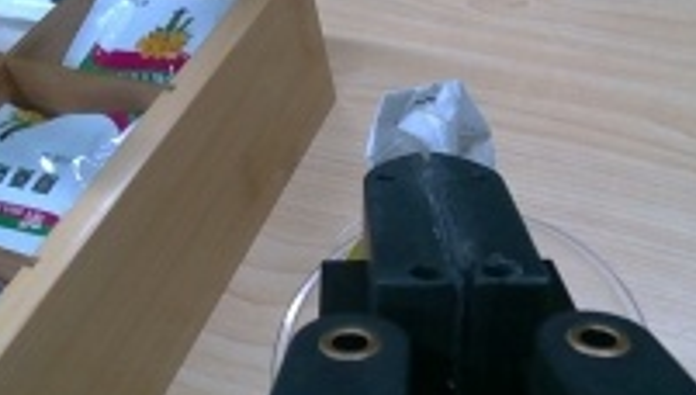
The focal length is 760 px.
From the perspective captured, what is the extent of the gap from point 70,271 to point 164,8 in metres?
0.118

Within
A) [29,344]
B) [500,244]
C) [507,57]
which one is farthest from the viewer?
[507,57]

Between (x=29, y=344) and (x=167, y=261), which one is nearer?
(x=29, y=344)

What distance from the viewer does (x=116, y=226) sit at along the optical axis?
0.211 meters

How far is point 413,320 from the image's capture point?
8.0 cm

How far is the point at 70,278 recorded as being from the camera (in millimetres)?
198

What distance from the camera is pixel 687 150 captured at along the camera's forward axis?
28.4 cm

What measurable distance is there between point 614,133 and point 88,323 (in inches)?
8.07

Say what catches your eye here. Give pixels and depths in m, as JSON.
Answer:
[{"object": "small white tea bag", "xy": [427, 119], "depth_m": 0.169}]

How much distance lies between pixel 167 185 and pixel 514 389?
167mm

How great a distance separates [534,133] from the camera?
0.301 meters

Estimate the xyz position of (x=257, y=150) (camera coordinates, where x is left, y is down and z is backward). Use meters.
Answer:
(0.033, -0.017, -0.276)

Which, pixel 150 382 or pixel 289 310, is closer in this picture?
pixel 150 382

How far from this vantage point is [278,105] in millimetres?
284

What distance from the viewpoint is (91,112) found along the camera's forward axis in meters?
0.253

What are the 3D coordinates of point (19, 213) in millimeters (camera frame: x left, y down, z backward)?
(96, 4, -223)

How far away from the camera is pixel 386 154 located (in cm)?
16.5

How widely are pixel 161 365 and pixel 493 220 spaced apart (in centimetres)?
17.8
